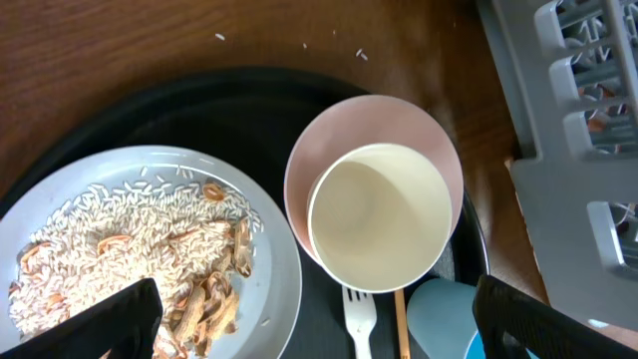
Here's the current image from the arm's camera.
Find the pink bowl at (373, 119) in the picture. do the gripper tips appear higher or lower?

Lower.

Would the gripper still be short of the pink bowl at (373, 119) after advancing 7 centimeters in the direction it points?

Yep.

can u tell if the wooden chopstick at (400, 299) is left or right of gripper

Right.

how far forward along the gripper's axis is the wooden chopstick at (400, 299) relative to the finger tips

0.127 meters.

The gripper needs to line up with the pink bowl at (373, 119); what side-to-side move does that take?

Right 0.035 meters.

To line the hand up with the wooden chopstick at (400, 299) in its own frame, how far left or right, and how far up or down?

Right 0.067 meters; down 0.135 meters.

